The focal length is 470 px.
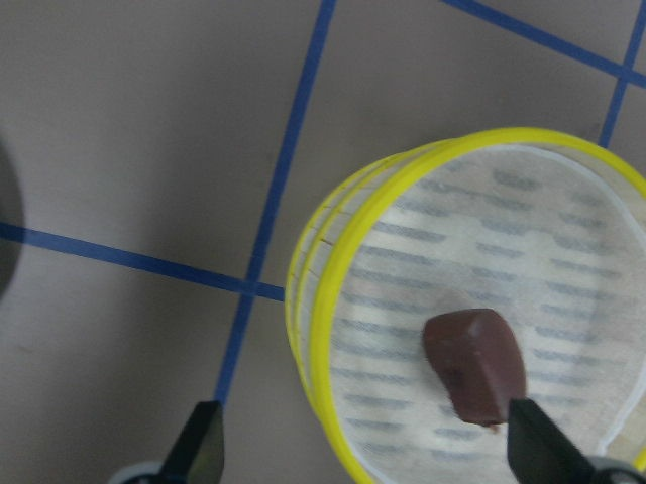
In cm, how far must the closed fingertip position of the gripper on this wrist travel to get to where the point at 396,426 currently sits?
13.1

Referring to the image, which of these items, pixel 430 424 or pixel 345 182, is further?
pixel 345 182

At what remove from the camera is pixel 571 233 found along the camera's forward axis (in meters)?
0.284

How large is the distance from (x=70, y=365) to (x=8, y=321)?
0.157 feet

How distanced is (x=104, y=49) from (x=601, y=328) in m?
0.363

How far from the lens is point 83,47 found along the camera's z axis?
0.294m

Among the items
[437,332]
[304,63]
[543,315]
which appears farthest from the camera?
[304,63]

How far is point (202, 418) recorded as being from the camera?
0.435 ft

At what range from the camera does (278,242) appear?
0.333 metres

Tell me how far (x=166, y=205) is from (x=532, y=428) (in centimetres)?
26.0

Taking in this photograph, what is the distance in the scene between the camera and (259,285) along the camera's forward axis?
0.334 m

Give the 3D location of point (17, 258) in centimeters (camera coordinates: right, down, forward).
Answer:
(-19.9, 1.1, 29.8)

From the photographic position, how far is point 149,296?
319 millimetres

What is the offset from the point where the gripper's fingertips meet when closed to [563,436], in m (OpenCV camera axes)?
(0.050, -0.008, -0.039)

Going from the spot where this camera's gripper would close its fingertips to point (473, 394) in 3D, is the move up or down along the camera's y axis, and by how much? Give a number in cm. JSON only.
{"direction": "down", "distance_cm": 2.9}

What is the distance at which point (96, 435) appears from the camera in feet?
1.056

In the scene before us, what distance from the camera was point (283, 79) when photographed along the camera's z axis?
0.321 metres

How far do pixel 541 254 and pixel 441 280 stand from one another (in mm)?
66

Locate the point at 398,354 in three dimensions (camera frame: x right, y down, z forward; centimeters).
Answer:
(4.2, 6.7, 27.5)

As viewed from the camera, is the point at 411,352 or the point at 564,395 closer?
the point at 411,352

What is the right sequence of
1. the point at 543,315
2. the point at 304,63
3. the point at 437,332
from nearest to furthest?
the point at 437,332
the point at 543,315
the point at 304,63

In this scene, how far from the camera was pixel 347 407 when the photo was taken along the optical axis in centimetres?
26.7

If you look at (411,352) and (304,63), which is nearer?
(411,352)

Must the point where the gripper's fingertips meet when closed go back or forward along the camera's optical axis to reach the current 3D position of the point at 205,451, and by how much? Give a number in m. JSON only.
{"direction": "back", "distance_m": 0.036}

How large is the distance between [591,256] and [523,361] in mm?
78

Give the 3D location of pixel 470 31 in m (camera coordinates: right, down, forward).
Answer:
(0.106, -0.155, 0.344)

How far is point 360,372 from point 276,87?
197mm
